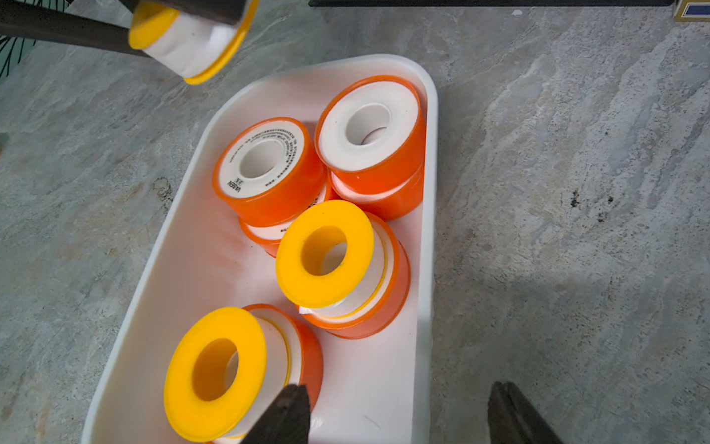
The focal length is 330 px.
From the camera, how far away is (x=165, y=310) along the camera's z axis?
20.5 cm

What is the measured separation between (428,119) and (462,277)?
9.0 cm

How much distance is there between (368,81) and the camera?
8.71 inches

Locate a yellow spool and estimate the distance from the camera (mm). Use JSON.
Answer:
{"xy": [189, 39], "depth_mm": 155}

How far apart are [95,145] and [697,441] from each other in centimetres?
55.4

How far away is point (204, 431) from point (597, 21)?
36.3cm

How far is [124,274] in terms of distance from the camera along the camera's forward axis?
1.005ft

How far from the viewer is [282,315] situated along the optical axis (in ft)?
0.663

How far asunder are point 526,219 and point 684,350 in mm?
95

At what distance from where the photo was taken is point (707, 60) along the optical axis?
7.77 inches

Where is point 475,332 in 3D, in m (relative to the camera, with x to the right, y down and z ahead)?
(0.069, 0.058, 0.184)

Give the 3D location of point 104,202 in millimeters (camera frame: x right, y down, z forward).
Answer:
(-243, -18, 360)

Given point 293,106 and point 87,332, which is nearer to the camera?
point 293,106

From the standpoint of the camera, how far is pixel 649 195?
178 mm

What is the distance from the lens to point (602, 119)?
0.208m

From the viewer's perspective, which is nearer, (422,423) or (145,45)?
(422,423)

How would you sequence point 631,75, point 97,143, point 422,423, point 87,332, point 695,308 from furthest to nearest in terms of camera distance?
1. point 97,143
2. point 87,332
3. point 631,75
4. point 695,308
5. point 422,423

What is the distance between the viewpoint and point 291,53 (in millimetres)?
369
